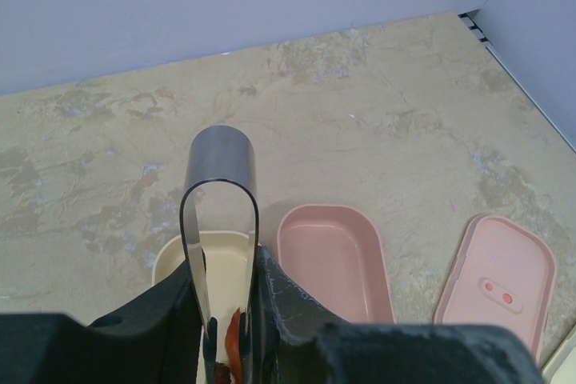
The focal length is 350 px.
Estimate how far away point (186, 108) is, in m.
0.410
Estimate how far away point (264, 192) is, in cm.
37.9
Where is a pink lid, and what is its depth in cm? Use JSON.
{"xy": [497, 294], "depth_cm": 35.9}
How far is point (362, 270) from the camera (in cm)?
34.9
